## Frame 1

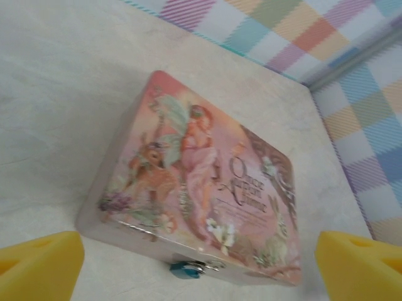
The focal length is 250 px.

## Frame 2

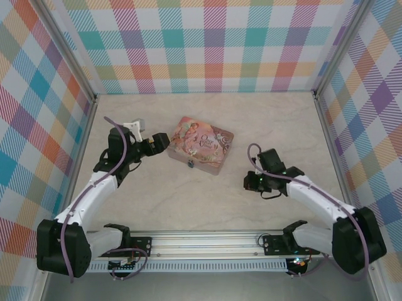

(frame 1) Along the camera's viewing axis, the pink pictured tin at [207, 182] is 25.4cm out.
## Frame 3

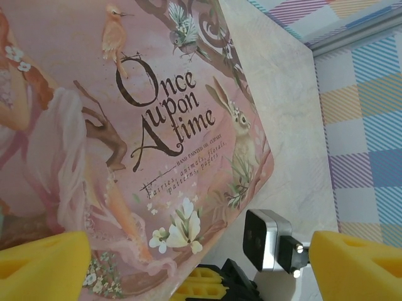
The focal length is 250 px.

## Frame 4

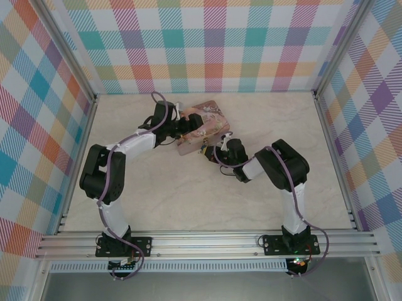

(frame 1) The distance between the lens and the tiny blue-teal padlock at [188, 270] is 25.1cm.
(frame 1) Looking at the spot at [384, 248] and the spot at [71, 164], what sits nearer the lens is the spot at [384, 248].
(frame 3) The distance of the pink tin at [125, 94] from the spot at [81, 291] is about 9.0cm.
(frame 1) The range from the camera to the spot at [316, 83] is 83.5cm.
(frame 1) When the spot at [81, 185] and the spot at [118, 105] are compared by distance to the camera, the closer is the spot at [81, 185].
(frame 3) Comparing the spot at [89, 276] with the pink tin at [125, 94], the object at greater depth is the pink tin at [125, 94].
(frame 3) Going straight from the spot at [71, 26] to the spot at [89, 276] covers 10.7cm.
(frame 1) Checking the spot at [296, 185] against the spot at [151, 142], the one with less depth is the spot at [151, 142].
